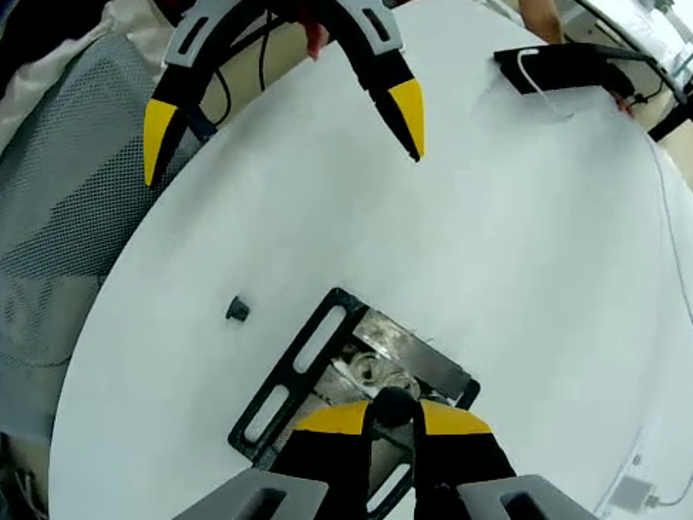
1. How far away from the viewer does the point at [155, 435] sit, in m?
0.190 metres
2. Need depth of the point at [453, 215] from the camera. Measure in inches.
9.3 inches
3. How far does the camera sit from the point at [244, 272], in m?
0.224 metres
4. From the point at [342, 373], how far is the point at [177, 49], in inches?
8.3 inches
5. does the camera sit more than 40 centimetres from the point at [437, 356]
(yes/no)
no
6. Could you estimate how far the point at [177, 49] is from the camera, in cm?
11.8 centimetres
